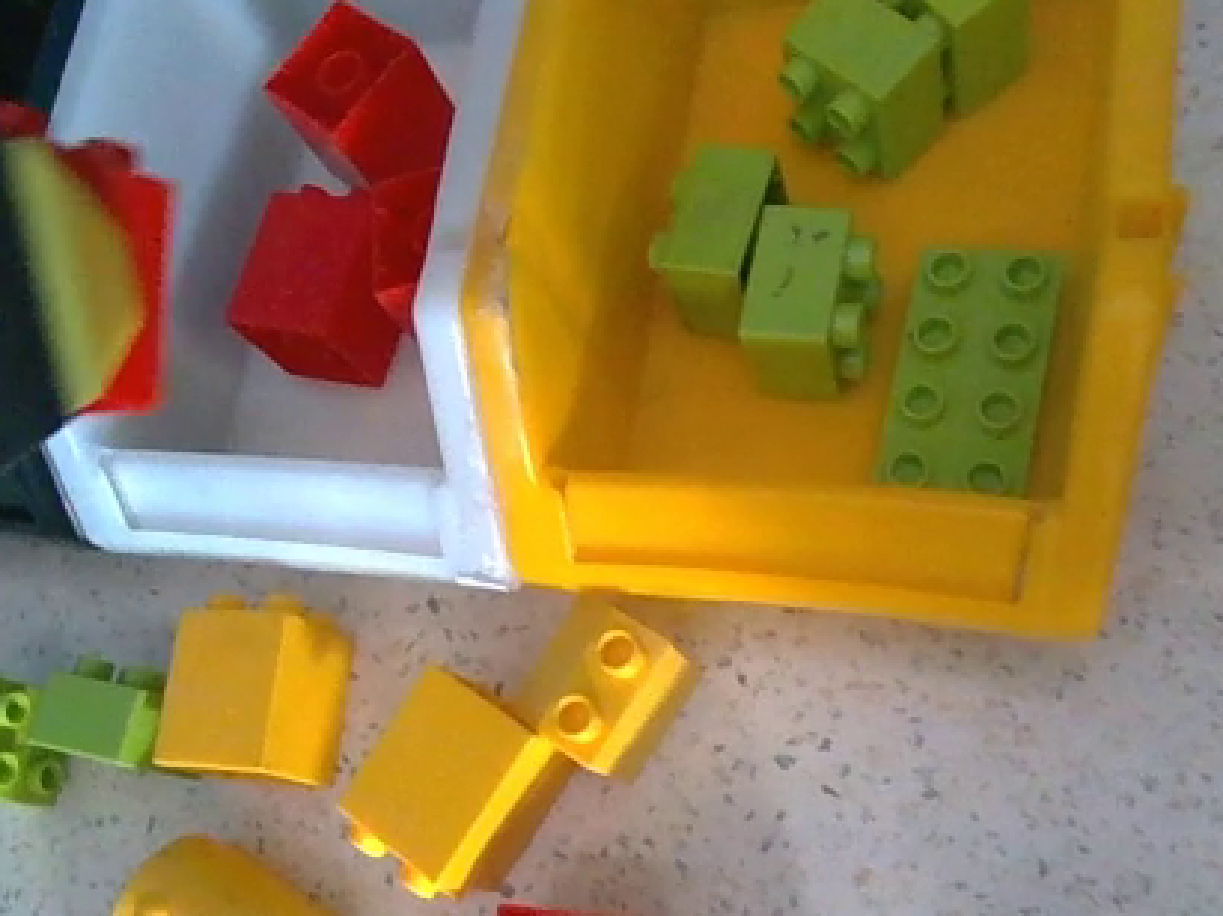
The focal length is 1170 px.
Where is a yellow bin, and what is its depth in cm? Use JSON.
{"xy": [614, 117], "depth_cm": 25.6}
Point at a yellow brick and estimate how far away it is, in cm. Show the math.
Pixel: (462, 783)
Endpoints: (404, 864), (507, 712)
Span in pixels = sqrt((507 - 404)^2 + (864 - 712)^2) = 184 px
Real span ≈ 3.9 cm
Depth = focal length * real span / span in pixels = 1170 * 3.9 / 184 = 24.8 cm
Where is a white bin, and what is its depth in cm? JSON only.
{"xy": [263, 465], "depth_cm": 27.0}
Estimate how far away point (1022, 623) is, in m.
0.219
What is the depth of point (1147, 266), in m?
0.181
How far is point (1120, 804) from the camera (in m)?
0.233
